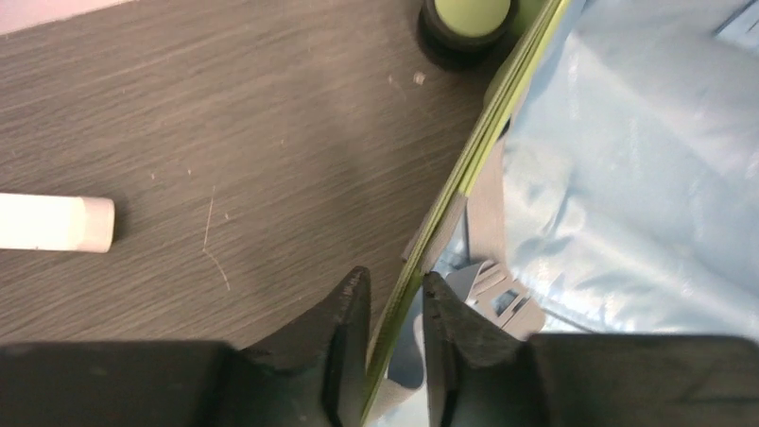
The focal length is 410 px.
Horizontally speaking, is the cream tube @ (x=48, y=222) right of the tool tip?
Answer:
no
